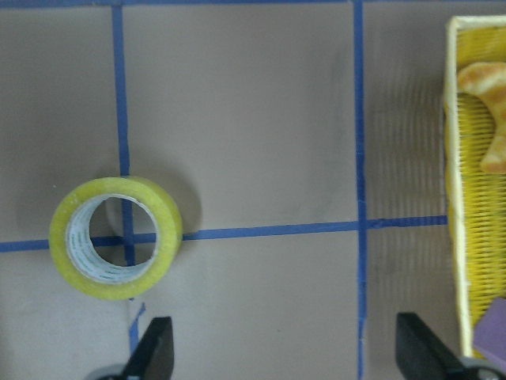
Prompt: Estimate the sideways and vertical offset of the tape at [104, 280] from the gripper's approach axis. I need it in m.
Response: 0.149 m to the left; 0.041 m down

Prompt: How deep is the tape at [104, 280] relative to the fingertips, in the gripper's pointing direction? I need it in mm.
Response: 167 mm

